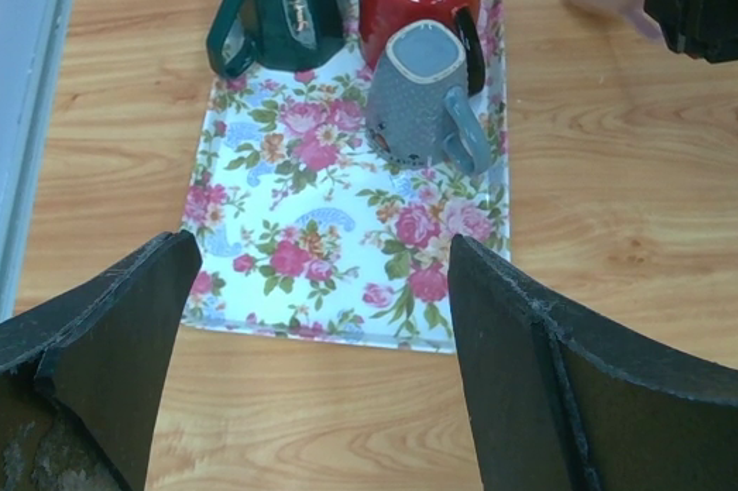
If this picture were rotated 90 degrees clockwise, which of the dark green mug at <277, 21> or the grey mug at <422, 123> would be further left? the grey mug
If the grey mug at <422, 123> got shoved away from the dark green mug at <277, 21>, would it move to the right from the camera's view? yes
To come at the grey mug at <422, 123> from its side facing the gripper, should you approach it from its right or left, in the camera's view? left
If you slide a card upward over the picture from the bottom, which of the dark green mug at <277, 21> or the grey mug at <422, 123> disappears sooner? the grey mug
